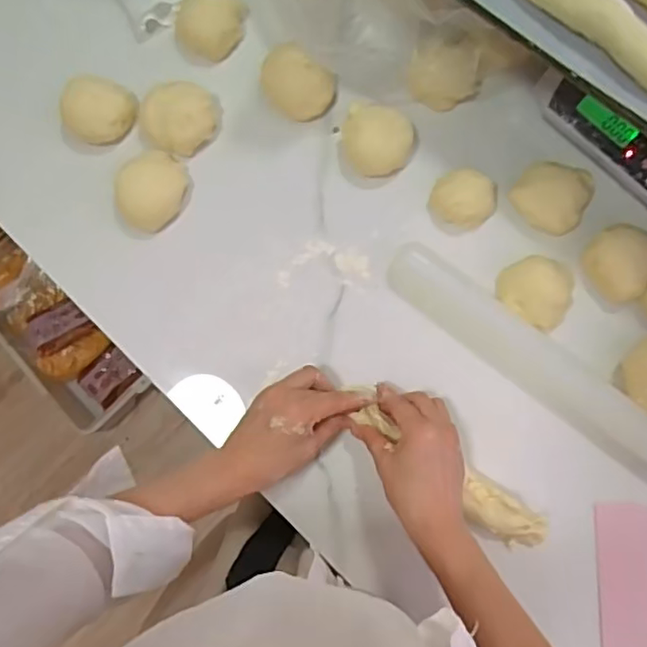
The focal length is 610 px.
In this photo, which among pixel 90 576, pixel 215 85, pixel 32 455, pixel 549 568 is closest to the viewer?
pixel 90 576

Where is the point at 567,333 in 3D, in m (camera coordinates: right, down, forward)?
(0.226, 0.009, 0.561)

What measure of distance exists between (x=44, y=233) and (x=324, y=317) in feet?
0.923

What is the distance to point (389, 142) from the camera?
56.1 centimetres

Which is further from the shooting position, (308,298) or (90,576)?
(308,298)

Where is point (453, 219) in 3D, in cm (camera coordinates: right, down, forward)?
(12.0, -9.6, 56.3)

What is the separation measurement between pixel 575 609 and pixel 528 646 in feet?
0.564

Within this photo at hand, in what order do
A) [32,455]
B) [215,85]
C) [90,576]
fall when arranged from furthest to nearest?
[32,455], [215,85], [90,576]

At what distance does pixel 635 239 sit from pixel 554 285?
92 mm

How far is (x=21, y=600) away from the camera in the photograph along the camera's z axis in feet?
1.014

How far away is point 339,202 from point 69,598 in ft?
1.312

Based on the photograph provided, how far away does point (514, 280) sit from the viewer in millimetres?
540

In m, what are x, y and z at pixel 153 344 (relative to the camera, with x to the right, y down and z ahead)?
(-0.164, 0.020, 0.584)

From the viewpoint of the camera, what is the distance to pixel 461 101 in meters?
0.590

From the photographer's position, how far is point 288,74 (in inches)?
22.49

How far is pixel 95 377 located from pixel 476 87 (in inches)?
42.25

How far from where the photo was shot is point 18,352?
134.0cm

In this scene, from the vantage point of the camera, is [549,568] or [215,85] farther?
[215,85]

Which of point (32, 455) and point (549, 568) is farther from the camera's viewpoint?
point (32, 455)

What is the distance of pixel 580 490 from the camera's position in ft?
1.791

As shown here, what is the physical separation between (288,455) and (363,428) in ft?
0.246

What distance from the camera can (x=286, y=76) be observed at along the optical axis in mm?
573

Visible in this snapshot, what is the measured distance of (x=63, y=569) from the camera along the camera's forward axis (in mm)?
352
